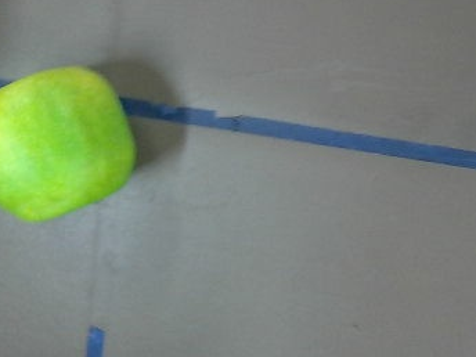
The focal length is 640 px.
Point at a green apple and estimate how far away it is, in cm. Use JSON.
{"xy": [44, 144], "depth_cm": 30.3}
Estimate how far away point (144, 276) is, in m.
0.38
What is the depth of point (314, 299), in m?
0.38
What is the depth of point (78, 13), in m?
0.35
